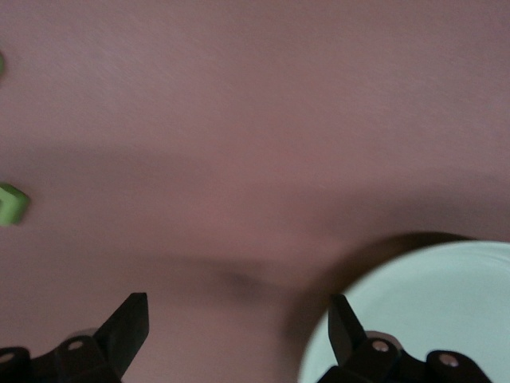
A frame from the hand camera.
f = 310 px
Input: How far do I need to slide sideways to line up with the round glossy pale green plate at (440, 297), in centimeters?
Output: Right 12.9 centimeters
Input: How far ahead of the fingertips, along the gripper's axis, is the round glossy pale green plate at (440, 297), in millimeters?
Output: About 35 millimeters
